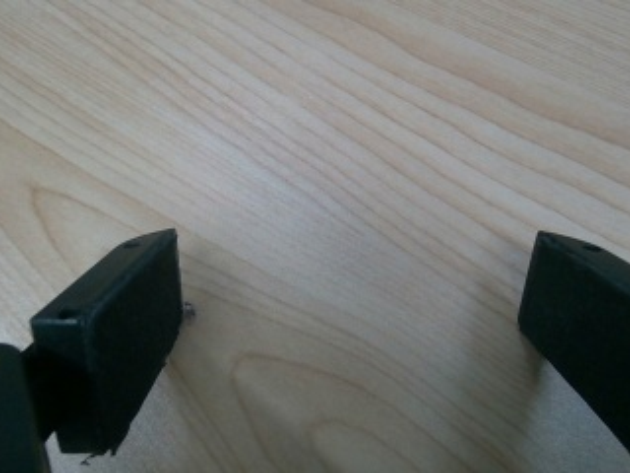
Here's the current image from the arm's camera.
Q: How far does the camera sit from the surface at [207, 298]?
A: 10.4 cm.
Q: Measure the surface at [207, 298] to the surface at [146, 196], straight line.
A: 3.6 cm.
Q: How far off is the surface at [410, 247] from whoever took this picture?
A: 11.1 cm.
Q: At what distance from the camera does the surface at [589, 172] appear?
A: 12.2 cm.
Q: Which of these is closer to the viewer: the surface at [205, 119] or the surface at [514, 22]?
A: The surface at [205, 119].
